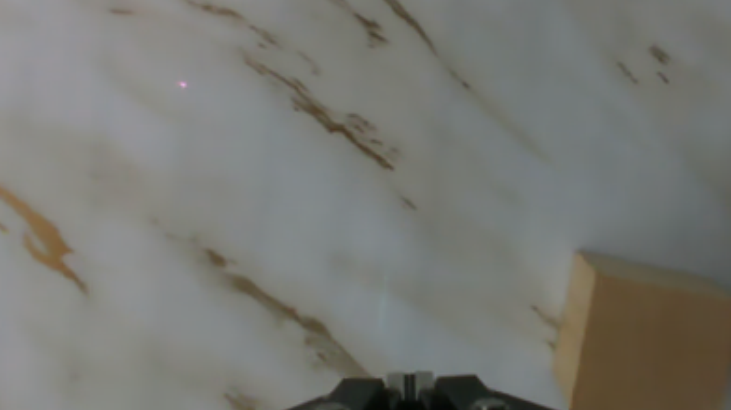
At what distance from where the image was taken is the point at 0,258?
1.391 ft

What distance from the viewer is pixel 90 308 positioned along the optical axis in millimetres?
421

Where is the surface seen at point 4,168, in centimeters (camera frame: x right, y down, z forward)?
(-17.3, -1.8, 42.0)

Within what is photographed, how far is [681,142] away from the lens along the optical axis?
0.385m

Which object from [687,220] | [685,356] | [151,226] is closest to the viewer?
[685,356]

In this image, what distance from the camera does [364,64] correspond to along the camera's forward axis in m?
0.398

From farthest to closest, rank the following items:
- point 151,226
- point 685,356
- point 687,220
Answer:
1. point 151,226
2. point 687,220
3. point 685,356

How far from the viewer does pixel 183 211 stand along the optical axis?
412 mm

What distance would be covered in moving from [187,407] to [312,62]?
17.6cm

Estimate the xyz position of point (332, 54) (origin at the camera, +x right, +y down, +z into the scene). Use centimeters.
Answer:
(-1.6, -7.1, 39.9)

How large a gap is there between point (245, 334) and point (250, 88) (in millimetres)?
118

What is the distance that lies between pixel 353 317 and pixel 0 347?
6.75 inches

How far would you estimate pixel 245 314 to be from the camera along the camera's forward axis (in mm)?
413

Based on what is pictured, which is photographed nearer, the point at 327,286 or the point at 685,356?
the point at 685,356

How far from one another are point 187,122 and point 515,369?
19.6 cm

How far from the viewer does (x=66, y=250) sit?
0.420m

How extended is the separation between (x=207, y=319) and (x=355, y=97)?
12.8 centimetres

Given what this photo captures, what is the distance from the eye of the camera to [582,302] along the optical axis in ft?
1.154

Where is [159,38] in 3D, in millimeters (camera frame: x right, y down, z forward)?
(-98, -80, 407)

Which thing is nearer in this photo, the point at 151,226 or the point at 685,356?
the point at 685,356

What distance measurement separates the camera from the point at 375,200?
15.83 inches

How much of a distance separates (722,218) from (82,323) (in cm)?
30.9
